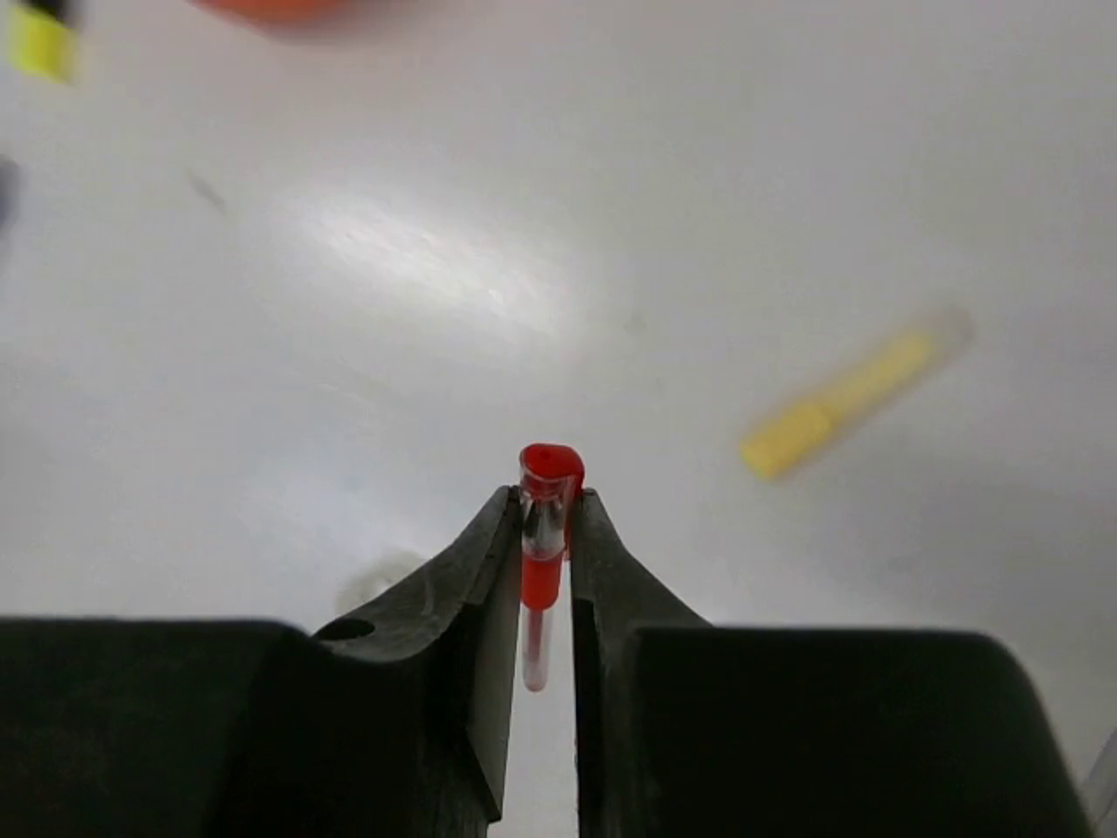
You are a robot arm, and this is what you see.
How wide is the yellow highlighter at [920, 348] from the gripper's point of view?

The yellow highlighter at [920, 348]: about 2.3 centimetres.

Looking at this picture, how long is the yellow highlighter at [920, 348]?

I'd guess 11.9 centimetres.

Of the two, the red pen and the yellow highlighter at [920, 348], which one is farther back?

The yellow highlighter is more distant.

